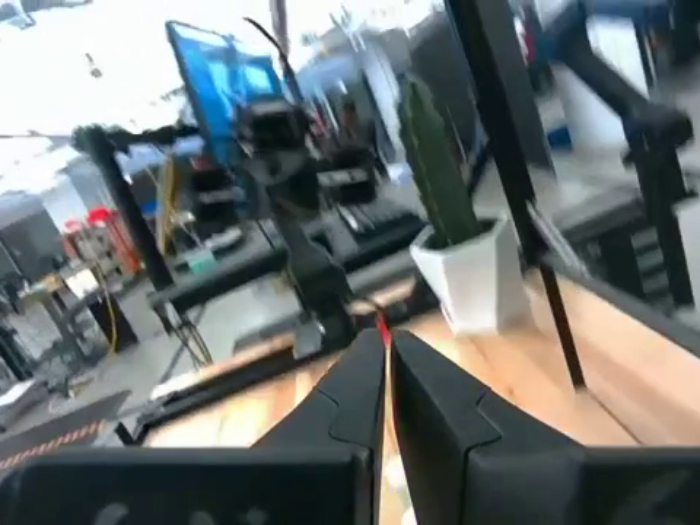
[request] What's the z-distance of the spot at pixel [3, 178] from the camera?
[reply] 3.92 m
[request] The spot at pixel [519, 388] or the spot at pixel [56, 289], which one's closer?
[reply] the spot at pixel [519, 388]
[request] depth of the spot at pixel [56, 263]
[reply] 4.18 m
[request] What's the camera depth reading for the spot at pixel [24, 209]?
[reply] 4.06 m
